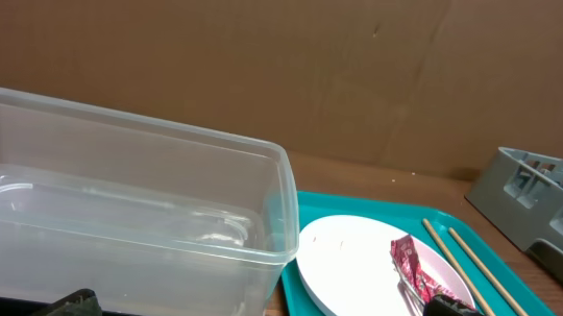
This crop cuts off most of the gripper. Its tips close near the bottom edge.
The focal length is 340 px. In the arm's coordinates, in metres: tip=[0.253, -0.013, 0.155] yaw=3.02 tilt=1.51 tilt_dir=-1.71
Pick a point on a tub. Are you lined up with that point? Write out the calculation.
Tub: pixel (117, 218)
Where the gripper would land if lowered straight down: below the image
Offset right in the image ≈ -0.122 m
Offset up in the image ≈ 0.229 m
Image right, in the arm's axes = (cos(yaw), sin(yaw)) = (cos(3.02), sin(3.02)) = (-0.993, 0.121)
Image up, in the arm's axes = (-sin(yaw), cos(yaw)) = (-0.121, -0.993)
Move = offset right × image right + offset up × image up = -0.122 × (-0.993, 0.121) + 0.229 × (-0.121, -0.993) = (0.093, -0.242) m
Target = tip + move = (0.253, -0.013) + (0.093, -0.242) = (0.346, -0.255) m
Distance to move = √(0.093² + (-0.242)²) = 0.259 m
Lined up (within 0.02 m)? 0.259 ≥ 0.02, so no
